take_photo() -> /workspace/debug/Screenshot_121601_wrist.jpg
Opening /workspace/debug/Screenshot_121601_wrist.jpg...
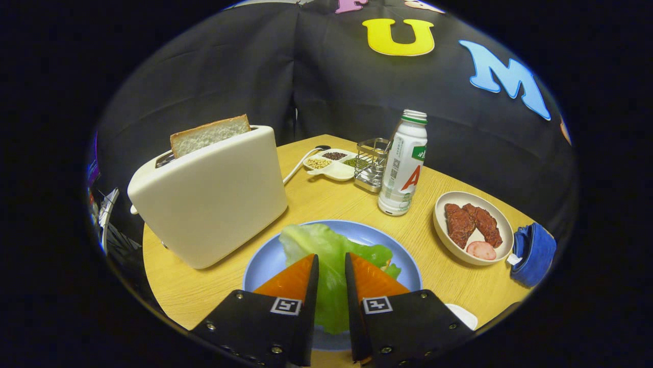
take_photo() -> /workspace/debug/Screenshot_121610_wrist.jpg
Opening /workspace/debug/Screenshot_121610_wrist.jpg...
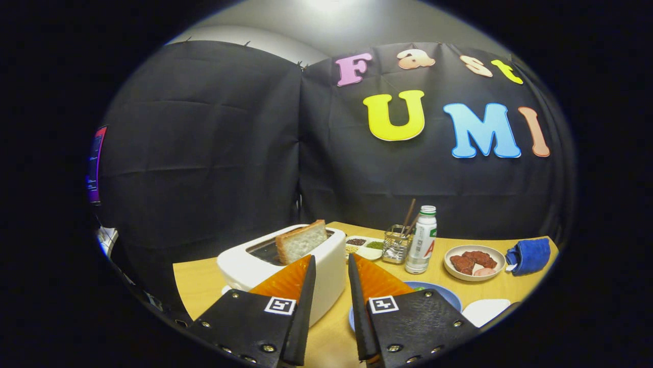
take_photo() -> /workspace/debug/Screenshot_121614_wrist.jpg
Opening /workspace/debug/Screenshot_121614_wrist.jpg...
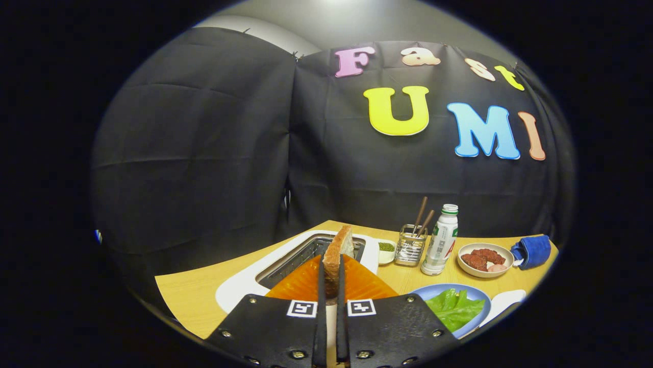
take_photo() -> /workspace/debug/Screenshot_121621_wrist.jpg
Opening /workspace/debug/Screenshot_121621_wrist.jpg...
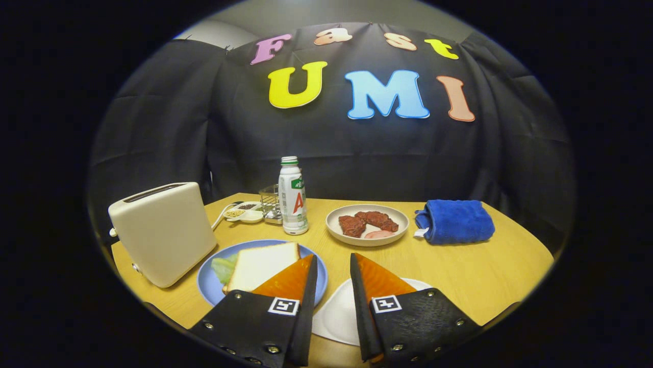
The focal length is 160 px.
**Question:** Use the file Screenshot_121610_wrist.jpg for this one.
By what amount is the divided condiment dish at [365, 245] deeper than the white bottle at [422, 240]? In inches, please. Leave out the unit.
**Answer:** 8.0

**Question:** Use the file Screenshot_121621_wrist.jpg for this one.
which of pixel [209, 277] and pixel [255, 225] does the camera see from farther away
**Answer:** pixel [255, 225]

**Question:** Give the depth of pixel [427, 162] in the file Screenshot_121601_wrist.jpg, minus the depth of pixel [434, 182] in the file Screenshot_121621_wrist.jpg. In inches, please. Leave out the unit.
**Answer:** -4.0

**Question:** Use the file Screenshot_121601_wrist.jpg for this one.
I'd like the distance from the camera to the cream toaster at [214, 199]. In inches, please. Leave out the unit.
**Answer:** 6.0

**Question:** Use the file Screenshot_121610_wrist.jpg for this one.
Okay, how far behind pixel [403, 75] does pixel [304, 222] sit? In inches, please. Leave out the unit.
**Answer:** 15.9

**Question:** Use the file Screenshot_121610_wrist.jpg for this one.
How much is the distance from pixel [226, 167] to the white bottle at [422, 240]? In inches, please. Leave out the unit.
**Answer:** 32.5

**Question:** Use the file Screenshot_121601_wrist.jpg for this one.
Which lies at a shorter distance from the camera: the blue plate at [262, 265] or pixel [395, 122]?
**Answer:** blue plate at [262, 265]

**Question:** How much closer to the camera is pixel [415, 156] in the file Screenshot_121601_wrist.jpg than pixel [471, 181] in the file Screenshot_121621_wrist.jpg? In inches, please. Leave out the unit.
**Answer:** 13.5

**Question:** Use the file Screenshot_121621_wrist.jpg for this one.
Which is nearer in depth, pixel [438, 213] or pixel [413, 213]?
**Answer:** pixel [438, 213]

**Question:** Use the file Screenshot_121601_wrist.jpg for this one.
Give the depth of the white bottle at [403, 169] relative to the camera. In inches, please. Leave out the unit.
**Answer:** 9.1

